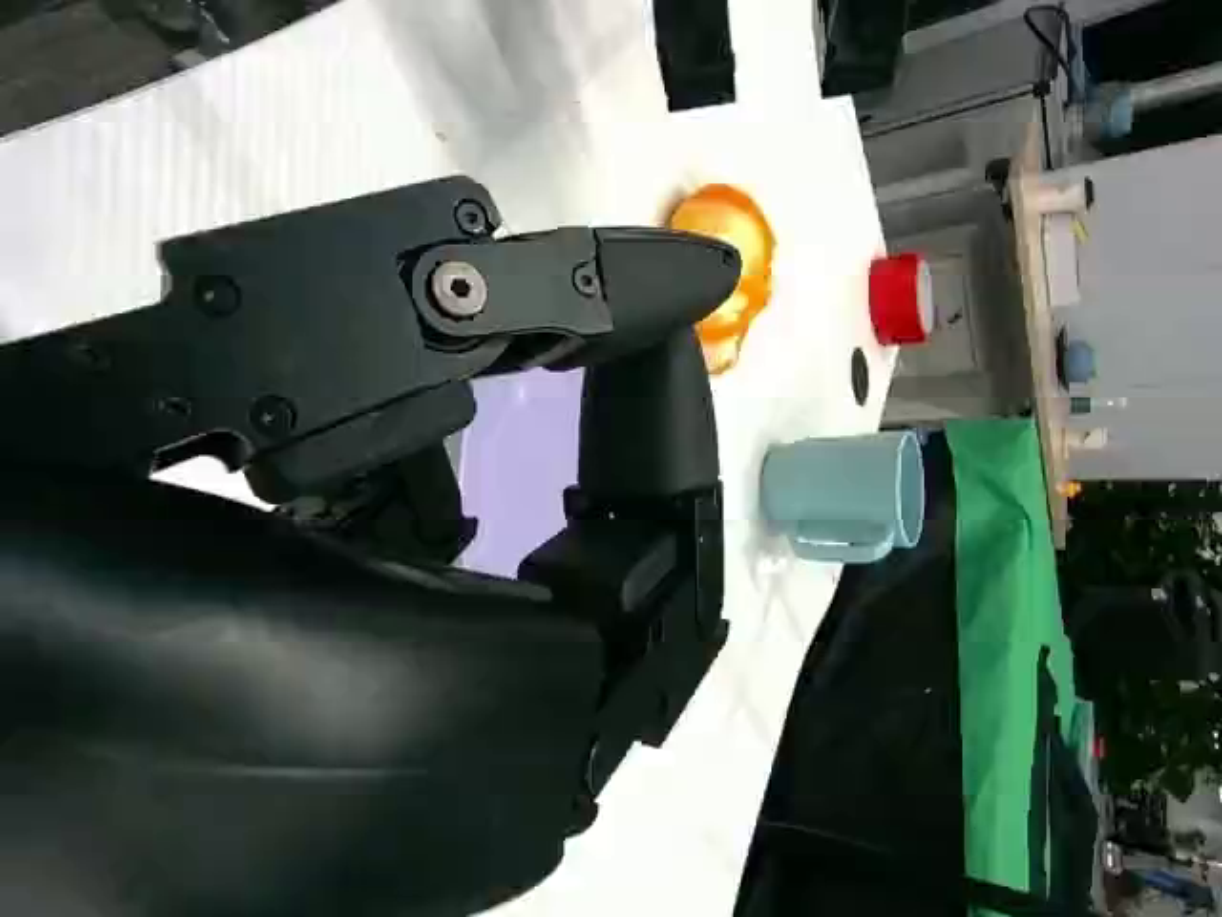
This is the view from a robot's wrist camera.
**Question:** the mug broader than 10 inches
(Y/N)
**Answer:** N

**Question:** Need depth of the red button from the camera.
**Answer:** 29.9 inches

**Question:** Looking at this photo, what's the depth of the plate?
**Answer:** 12.1 inches

